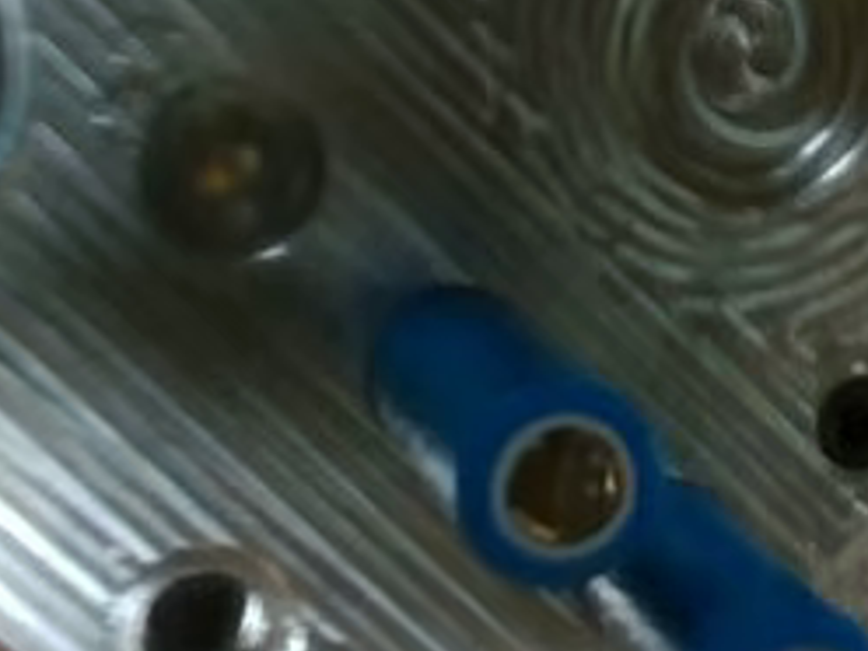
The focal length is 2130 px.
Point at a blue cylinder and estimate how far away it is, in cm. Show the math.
Location: (540, 460)
Opposite edges: (449, 512), (564, 362)
Size in the image = √((564 - 449)² + (512 - 362)²) = 189 px
Actual size ≈ 1.6 cm
Depth = focal length · actual size / size in the image = 2130 · 1.6 / 189 = 18.0 cm
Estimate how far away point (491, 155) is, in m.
0.215
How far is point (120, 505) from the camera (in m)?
0.212
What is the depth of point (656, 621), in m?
0.202
